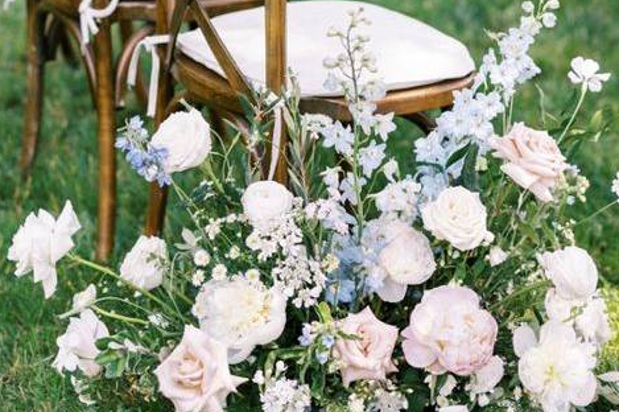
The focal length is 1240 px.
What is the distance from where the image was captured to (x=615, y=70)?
3817mm

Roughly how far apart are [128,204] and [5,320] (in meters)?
0.59

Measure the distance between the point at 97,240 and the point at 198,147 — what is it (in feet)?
2.95

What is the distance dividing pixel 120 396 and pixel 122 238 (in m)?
0.73

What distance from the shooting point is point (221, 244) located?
1.99 meters

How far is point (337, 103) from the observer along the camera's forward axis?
198 centimetres

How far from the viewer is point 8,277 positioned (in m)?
2.57

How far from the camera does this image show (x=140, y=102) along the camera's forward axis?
9.79 feet

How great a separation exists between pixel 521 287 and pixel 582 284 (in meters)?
0.16

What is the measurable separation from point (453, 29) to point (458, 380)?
2.34m

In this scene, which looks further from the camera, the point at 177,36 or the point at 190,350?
the point at 177,36

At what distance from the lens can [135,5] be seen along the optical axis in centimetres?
255

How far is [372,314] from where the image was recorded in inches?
75.3

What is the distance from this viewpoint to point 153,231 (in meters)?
2.47

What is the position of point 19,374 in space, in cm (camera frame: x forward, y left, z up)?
(223, 52, -30)

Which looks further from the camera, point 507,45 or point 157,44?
point 157,44

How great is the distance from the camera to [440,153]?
1937mm

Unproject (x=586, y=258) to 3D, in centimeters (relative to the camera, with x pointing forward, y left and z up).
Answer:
(187, -42, -8)

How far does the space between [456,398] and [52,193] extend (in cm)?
135

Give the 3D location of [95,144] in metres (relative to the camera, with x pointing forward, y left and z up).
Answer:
(3.24, 0.56, 0.16)
